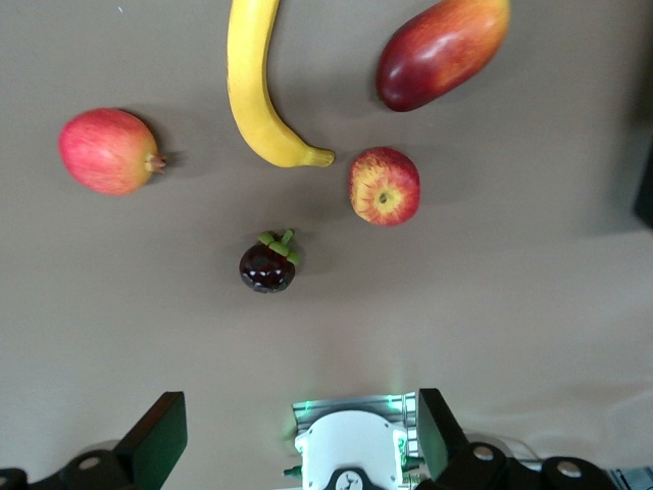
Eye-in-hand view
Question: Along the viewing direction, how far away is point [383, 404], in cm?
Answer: 63.1

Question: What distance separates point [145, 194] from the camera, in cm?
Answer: 42.7

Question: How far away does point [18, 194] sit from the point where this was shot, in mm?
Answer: 426

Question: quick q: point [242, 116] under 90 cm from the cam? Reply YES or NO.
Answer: YES

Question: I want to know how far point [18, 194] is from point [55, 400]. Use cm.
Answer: 37.2

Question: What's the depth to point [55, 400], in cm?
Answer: 62.3

